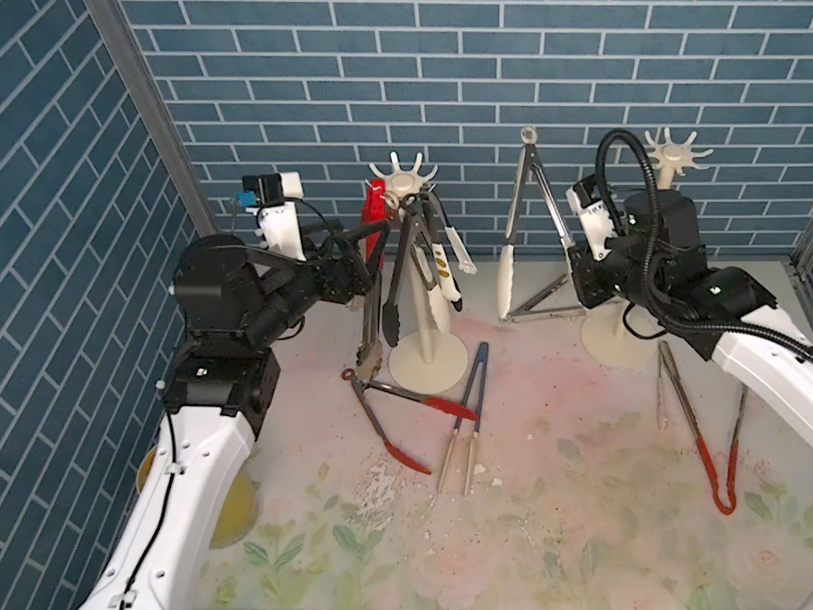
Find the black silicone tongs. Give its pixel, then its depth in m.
(419, 215), 0.758 m
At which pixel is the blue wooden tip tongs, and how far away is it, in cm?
(483, 347), 108.4 cm
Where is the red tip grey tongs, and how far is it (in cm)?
(451, 408), 100.4 cm
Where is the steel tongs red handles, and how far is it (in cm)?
(728, 506), 90.5 cm
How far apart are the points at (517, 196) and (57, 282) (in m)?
0.613
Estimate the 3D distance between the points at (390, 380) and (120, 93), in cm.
61.5
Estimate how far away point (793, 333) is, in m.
0.534
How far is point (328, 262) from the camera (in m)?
0.608
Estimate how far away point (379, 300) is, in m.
0.832
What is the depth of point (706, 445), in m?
0.963
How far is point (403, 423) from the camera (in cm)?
99.5
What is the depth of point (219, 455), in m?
0.488
